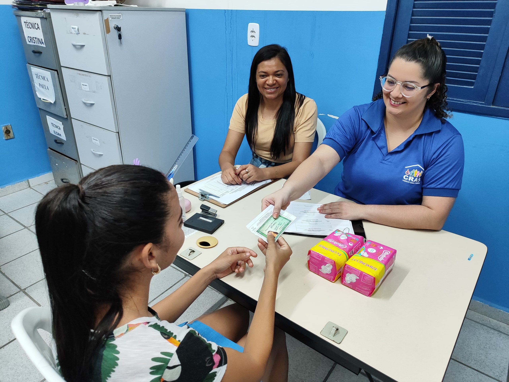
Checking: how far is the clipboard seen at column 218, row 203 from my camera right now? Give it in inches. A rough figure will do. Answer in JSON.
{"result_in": 57}
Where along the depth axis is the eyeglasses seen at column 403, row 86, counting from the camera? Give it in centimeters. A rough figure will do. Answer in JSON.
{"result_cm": 132}
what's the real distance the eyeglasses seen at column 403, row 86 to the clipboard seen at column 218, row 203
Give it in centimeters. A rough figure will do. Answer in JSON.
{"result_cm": 67}
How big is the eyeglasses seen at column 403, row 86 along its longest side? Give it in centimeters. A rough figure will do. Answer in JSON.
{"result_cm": 15}
